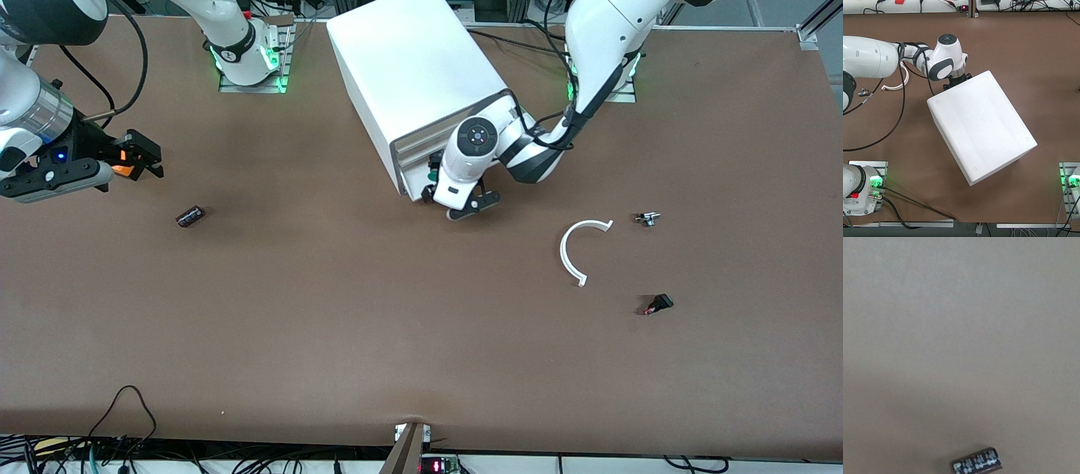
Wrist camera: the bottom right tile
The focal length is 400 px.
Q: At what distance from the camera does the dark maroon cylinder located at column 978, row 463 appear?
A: 52.9cm
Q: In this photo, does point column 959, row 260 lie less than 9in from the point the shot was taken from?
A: no
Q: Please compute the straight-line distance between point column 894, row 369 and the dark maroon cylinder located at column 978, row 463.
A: 16.7cm
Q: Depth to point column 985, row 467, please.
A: 52.9cm
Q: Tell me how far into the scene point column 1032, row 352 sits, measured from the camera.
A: 54.9cm
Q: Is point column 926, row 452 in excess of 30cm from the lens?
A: yes
